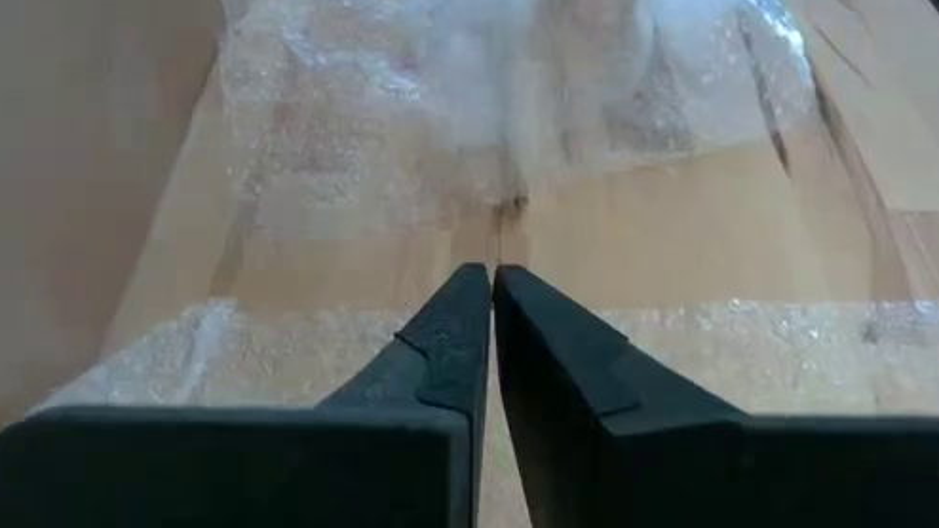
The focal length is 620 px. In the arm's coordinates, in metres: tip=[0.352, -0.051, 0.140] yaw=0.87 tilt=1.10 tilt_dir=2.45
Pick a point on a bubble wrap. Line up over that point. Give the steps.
Bubble wrap: pixel (516, 54)
Going straight down, the gripper lands at: (460, 522)
Offset right in the picture ≈ 0.041 m
Offset up in the picture ≈ 0.252 m
Picture right, in the arm's axes = (cos(yaw), sin(yaw)) = (cos(0.87), sin(0.87)) = (0.645, 0.764)
Picture up, in the arm's axes = (-sin(yaw), cos(yaw)) = (-0.764, 0.645)
Move = offset right × picture right + offset up × picture up = 0.041 × (0.645, 0.764) + 0.252 × (-0.764, 0.645) = (-0.166, 0.194) m
New position = tip + move = (0.352, -0.051) + (-0.166, 0.194) = (0.186, 0.143) m
Length of the move = √((-0.166)² + 0.194²) = 0.255 m
Lined up to begin with (within 0.02 m)? 0.255 ≥ 0.02, so no
